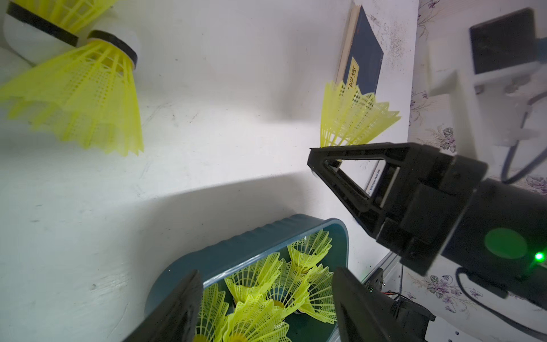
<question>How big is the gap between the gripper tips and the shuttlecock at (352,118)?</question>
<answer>That's about 13.7 centimeters.</answer>
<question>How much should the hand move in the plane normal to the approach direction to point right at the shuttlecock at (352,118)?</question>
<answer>It's 7.2 centimeters to the right and 4.9 centimeters up.</answer>
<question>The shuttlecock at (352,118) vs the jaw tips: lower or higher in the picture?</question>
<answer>The shuttlecock at (352,118) is higher in the picture.</answer>
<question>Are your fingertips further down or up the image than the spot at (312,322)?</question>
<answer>In the image, the fingertips appear further up.</answer>
